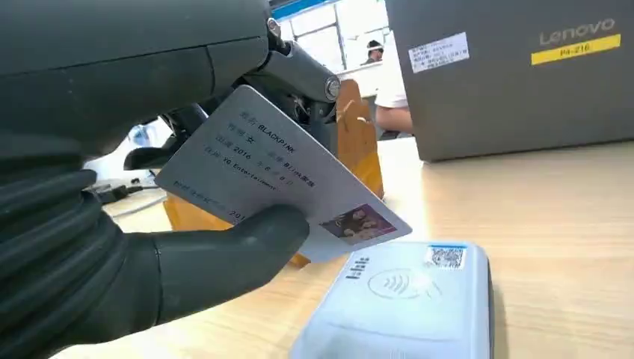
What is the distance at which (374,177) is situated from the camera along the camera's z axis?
0.382 m

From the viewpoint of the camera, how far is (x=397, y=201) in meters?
0.374

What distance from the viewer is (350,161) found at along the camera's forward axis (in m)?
0.334

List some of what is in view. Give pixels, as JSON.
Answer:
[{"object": "card", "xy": [280, 176]}, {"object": "sensor", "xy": [404, 300]}]
